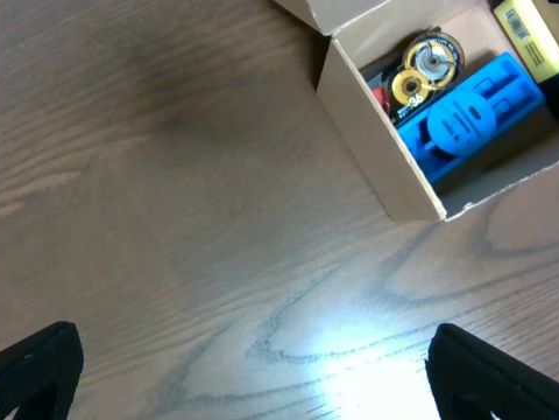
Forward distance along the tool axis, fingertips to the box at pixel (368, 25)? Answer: 0.209 m
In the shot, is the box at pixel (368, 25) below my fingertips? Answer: no
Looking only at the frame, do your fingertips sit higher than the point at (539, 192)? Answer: no
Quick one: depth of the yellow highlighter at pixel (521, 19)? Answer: 0.307 m
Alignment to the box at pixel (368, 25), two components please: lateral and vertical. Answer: right 0.079 m; up 0.073 m
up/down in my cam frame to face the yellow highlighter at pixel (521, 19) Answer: up
